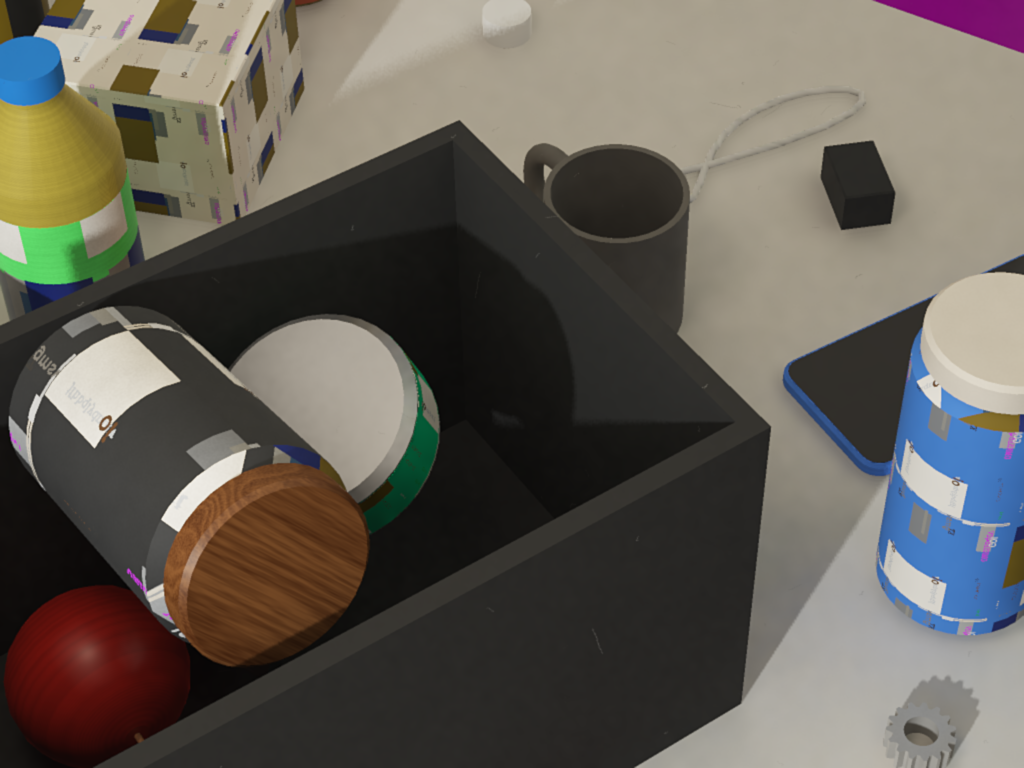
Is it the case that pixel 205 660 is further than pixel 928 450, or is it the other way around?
pixel 205 660

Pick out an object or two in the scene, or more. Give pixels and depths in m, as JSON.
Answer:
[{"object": "gear", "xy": [924, 726], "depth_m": 0.874}, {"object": "box", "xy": [186, 92], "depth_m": 1.033}]

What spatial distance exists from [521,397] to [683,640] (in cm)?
14.7

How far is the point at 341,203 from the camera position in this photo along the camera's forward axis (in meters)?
0.855

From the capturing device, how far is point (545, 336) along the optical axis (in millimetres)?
875

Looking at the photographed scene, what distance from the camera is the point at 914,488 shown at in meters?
0.860

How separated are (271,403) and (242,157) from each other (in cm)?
27.3

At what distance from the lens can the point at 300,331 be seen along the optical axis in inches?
32.91

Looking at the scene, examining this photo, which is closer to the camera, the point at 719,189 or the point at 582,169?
the point at 582,169

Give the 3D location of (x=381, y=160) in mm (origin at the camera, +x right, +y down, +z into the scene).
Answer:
(-51, -88, 862)

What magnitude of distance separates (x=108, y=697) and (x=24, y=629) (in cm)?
4.7

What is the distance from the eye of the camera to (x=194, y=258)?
0.827 m

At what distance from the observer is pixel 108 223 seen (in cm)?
96.0

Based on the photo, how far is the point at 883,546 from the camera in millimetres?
908

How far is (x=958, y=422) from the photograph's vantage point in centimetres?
81.6

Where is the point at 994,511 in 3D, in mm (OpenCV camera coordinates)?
(186, 49, 844)

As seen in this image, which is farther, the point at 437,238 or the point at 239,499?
the point at 437,238

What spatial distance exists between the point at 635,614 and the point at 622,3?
19.83 inches
